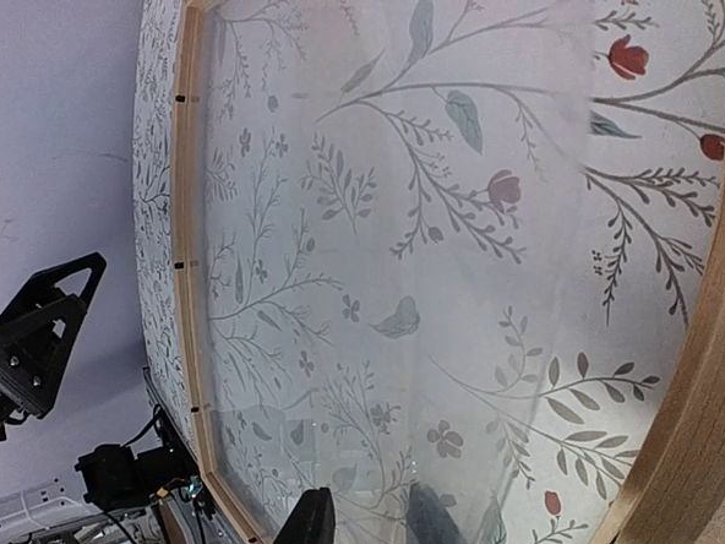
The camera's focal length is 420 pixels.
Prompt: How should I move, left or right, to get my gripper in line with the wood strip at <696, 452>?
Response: right

